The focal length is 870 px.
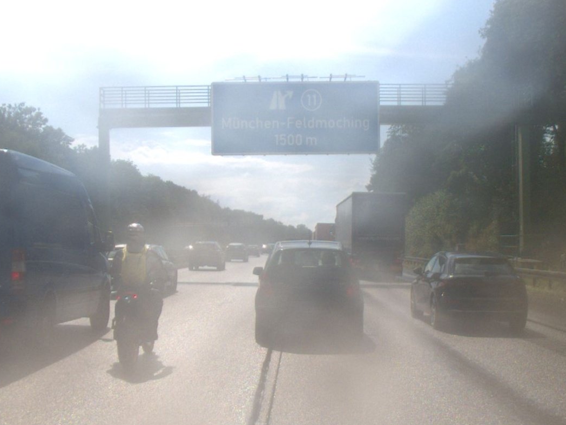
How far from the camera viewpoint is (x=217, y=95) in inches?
1643

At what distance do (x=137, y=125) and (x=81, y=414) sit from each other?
115 feet

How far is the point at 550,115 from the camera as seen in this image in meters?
49.3

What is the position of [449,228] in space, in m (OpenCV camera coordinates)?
(13.44, 1.28, 69.99)

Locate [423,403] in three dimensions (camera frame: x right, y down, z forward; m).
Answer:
(1.36, 1.76, 8.39)

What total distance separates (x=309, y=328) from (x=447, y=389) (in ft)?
14.7

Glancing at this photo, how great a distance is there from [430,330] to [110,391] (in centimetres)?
756

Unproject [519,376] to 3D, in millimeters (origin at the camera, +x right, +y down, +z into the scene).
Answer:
(2868, 1890, 10453)

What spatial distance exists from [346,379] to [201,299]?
1459 cm

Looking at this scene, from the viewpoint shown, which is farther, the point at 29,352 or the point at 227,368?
the point at 29,352

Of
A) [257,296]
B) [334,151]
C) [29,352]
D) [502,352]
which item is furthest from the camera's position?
[334,151]

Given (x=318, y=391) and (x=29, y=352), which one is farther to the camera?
(x=29, y=352)

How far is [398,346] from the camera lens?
13045mm

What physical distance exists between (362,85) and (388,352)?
30156 millimetres

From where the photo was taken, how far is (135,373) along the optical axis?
406 inches

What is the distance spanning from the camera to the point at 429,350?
1274 cm

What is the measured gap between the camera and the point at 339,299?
526 inches

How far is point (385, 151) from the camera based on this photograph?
136 ft

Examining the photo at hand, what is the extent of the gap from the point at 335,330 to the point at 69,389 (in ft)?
16.6

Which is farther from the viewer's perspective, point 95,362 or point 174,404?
point 95,362

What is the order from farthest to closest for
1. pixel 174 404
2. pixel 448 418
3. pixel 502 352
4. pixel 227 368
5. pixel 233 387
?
pixel 502 352 > pixel 227 368 > pixel 233 387 > pixel 174 404 > pixel 448 418

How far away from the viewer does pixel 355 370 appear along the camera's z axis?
35.0 feet

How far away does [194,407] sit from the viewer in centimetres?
817
